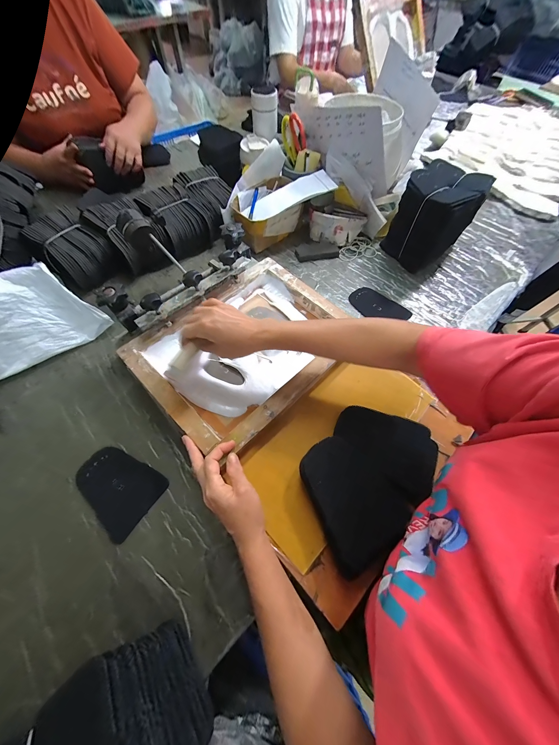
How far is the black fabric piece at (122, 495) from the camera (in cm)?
39.4
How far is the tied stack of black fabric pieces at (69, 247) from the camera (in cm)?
56.5
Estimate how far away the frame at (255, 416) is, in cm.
44.4
